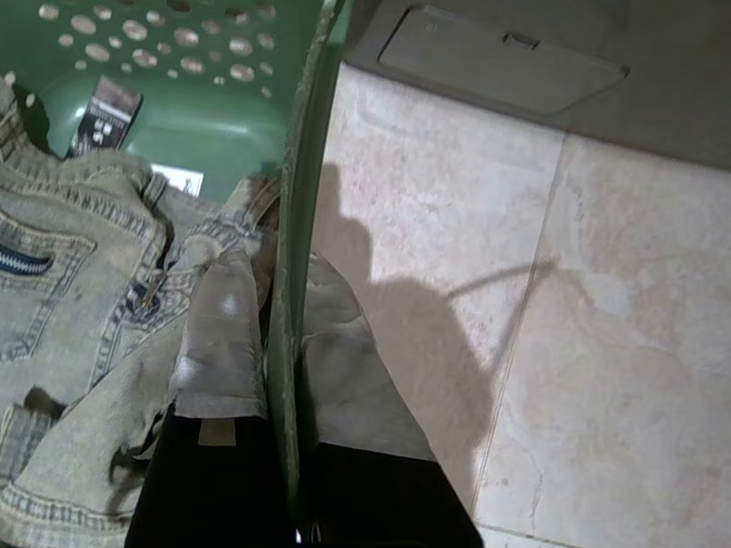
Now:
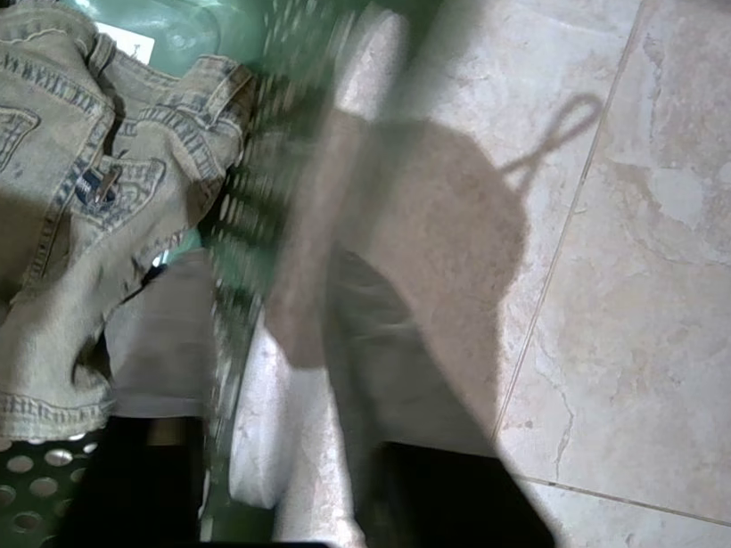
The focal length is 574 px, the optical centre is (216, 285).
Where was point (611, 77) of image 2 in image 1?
[545, 204]
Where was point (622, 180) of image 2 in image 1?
[562, 281]
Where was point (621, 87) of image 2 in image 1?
[553, 212]
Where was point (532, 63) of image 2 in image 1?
[483, 194]
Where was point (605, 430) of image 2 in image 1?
[571, 489]
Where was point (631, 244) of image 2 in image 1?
[575, 332]
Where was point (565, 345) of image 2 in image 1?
[529, 414]
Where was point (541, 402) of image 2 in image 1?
[513, 463]
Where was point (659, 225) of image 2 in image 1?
[595, 317]
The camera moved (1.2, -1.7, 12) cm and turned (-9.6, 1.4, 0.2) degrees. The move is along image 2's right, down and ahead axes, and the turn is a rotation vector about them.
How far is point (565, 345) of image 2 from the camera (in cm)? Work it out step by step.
In image 1: (529, 414)
Lens distortion: small
Without the rotation = (529, 414) rotated by (9.6, -1.4, -0.2) degrees = (504, 314)
Disparity in x = 504 − 565 = -61 px
Pixels from centre = 504 − 216 = 288 px
Depth = (focal length × move right − pixels from centre × move ahead) ÷ disparity = (574 × 1.2 − 288 × 12) ÷ (-61) = (688.8 − 3456) ÷ (-61) = -2767.2 ÷ (-61) = 45.4 cm
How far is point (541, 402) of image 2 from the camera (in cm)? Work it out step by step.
In image 1: (513, 463)
Lens distortion: small
Without the rotation = (513, 463) rotated by (9.6, -1.4, -0.2) degrees = (486, 359)
Disparity in x = 486 − 541 = -55 px
Pixels from centre = 486 − 216 = 270 px
Depth = (focal length × move right − pixels from centre × move ahead) ÷ disparity = (574 × 1.2 − 270 × 12) ÷ (-55) = (688.8 − 3240) ÷ (-55) = -2551.2 ÷ (-55) = 46.4 cm
